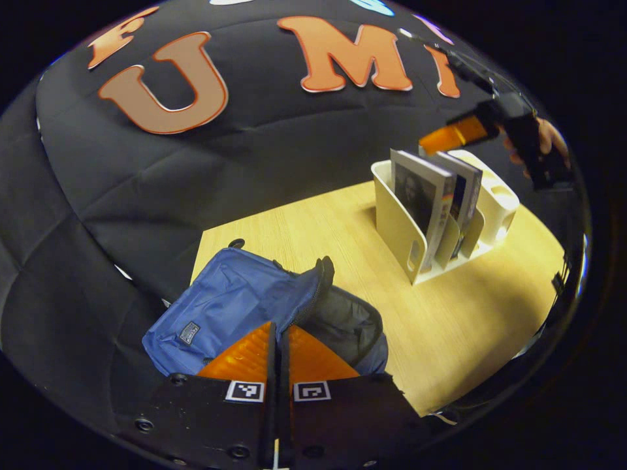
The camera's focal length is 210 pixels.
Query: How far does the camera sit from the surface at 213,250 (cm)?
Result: about 61.1 cm
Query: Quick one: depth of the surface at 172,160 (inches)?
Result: about 17.5 in
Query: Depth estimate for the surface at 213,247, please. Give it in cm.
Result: about 62.3 cm
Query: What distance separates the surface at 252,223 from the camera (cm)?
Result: about 67.7 cm
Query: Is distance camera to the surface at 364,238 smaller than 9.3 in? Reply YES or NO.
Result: NO
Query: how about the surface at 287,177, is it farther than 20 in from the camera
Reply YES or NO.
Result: YES
